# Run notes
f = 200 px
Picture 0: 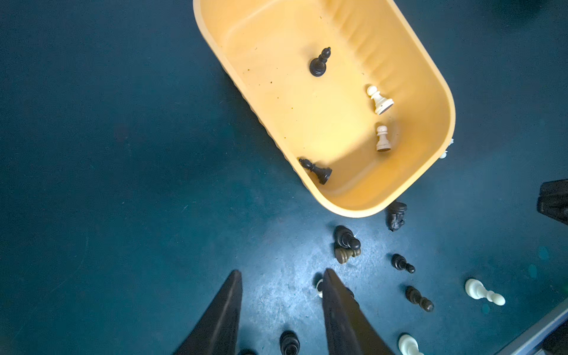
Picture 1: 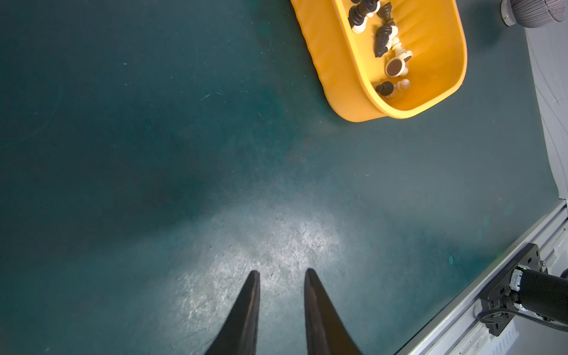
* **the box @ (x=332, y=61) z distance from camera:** 18.5cm
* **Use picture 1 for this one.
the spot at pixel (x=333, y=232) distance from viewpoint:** 21.4cm
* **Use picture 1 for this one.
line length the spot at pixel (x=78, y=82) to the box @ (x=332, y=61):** 19.8cm
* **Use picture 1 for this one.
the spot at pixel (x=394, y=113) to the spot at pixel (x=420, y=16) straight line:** 16.1cm
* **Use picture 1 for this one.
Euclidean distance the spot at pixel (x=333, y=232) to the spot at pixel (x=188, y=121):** 17.3cm
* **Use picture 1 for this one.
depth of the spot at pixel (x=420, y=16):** 23.4cm
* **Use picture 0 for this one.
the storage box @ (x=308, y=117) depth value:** 22.8cm
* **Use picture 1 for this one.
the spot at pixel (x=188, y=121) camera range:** 16.4cm
